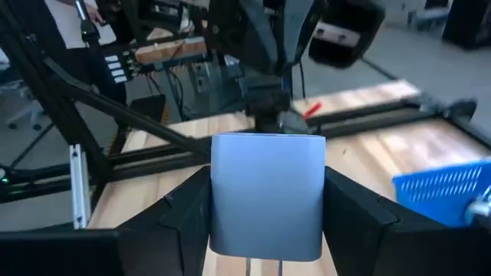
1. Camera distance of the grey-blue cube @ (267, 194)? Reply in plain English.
89 mm.
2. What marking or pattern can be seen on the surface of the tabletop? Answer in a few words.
Pale wood with lengthwise strips
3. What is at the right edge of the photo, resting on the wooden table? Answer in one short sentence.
It is a blue plastic basket.
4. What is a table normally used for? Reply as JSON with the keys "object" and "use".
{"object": "table", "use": "putting things on and working at"}
